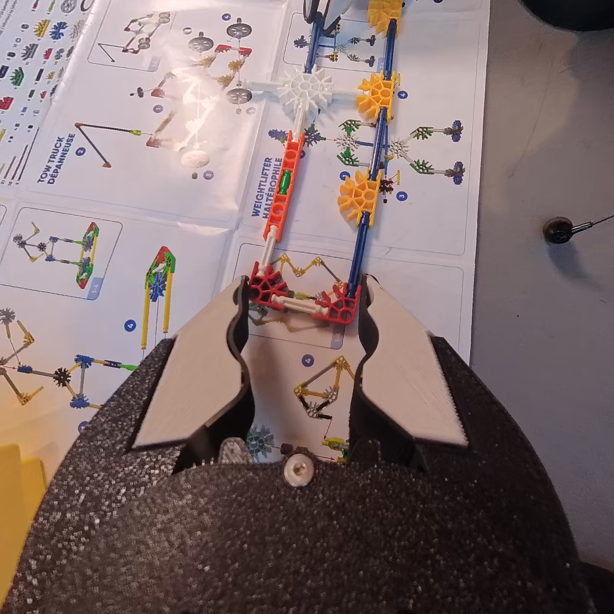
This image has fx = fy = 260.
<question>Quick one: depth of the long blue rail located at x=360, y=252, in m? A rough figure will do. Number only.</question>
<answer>0.15</answer>
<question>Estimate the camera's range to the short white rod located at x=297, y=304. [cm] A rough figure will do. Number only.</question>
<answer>14</answer>
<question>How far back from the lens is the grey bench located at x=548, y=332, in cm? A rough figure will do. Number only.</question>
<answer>14</answer>
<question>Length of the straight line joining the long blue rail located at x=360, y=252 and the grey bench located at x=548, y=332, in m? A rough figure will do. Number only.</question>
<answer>0.11</answer>
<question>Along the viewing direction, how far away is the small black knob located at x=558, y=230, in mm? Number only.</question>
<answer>149</answer>
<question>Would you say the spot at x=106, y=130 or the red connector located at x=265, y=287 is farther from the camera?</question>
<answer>spot at x=106, y=130</answer>
